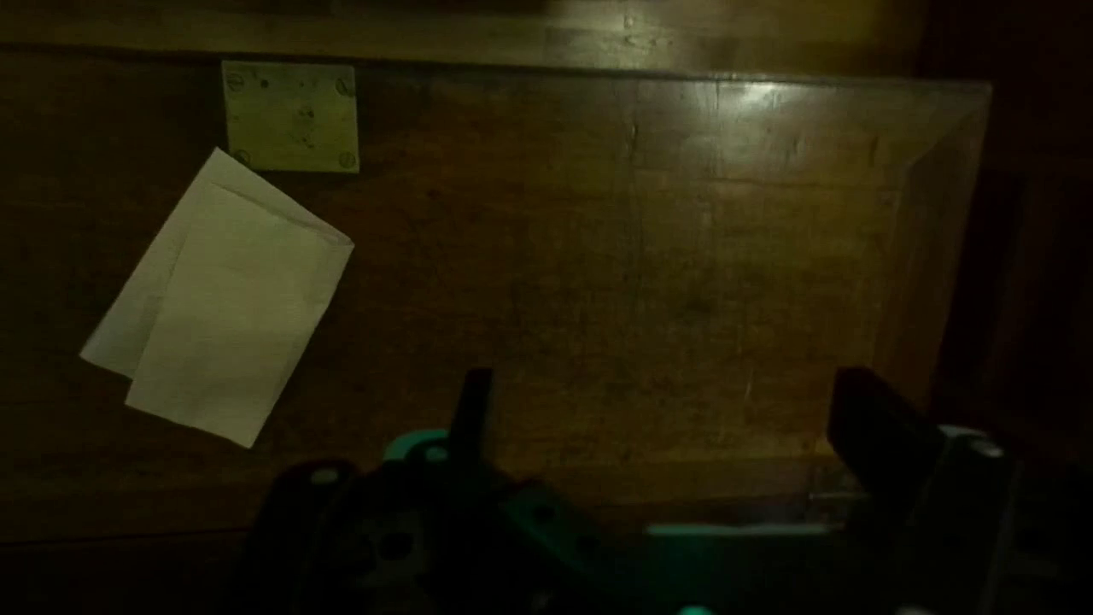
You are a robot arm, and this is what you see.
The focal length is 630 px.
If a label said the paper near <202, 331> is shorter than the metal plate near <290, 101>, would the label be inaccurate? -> yes
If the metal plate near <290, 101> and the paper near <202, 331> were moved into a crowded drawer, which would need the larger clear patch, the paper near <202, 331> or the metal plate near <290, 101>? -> the paper
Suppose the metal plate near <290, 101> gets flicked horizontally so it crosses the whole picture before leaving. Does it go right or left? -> right
